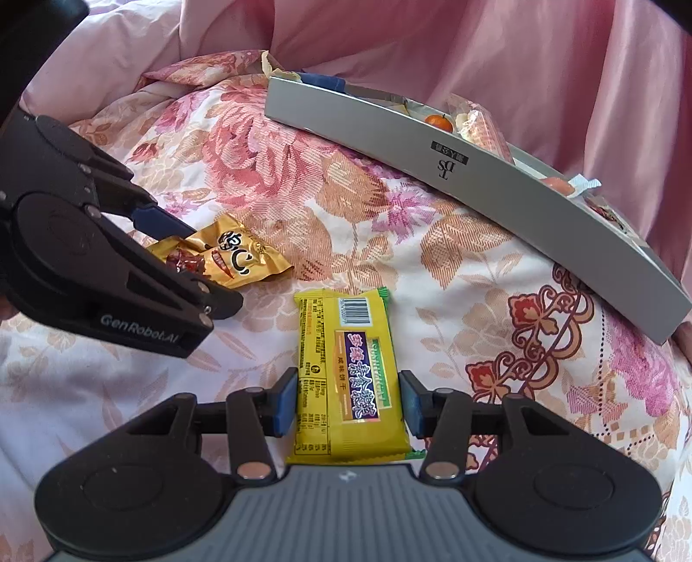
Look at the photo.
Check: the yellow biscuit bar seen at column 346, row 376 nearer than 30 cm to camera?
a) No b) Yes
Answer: b
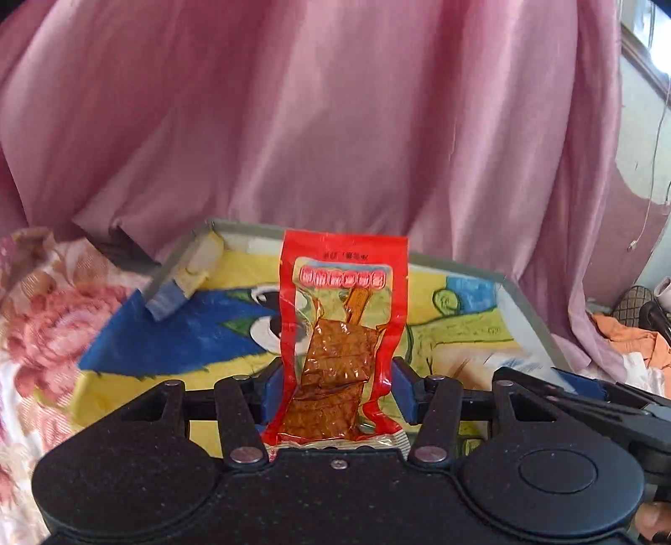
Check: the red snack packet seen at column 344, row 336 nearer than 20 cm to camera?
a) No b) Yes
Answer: b
